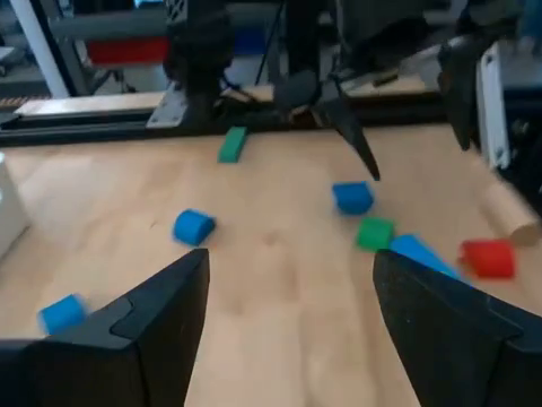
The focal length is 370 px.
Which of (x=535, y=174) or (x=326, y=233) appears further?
(x=535, y=174)

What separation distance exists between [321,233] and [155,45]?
2132mm

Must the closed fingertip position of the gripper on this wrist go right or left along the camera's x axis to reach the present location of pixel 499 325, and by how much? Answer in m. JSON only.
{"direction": "right", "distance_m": 0.033}

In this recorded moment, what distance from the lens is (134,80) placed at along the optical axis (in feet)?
9.475

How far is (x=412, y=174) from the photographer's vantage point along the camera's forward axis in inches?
17.25

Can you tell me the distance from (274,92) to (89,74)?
7.830 ft

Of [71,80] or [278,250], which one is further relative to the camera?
[71,80]

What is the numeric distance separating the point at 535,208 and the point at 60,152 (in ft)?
1.998

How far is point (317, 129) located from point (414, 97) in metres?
0.167

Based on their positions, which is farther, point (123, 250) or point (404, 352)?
point (123, 250)

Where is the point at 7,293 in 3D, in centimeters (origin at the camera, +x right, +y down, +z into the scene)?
(-24.6, 8.4, 32.7)

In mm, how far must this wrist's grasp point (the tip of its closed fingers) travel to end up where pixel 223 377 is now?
186

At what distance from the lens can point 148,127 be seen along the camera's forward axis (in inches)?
20.84

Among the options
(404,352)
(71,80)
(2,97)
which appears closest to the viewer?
(404,352)

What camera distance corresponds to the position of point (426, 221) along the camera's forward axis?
1.231 ft

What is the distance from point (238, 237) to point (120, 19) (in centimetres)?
210.5

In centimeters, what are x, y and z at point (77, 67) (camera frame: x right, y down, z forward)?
(-118.6, -83.2, 218.4)

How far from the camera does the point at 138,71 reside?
2936 millimetres

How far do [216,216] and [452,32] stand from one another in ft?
0.889

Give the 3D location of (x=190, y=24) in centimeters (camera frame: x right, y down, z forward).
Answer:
(-9.9, -21.8, 44.2)

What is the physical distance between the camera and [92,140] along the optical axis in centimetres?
54.7

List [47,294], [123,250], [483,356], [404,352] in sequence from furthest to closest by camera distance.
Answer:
[123,250] → [47,294] → [404,352] → [483,356]

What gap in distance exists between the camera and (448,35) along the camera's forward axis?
0.285 meters

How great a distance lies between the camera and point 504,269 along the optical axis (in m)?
0.309

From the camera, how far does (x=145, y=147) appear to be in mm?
526

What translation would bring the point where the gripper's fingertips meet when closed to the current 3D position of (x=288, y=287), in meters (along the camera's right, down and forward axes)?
(0.009, 0.053, 0.209)

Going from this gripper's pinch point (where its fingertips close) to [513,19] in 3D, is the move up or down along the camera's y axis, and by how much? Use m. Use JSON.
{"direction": "up", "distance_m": 0.152}
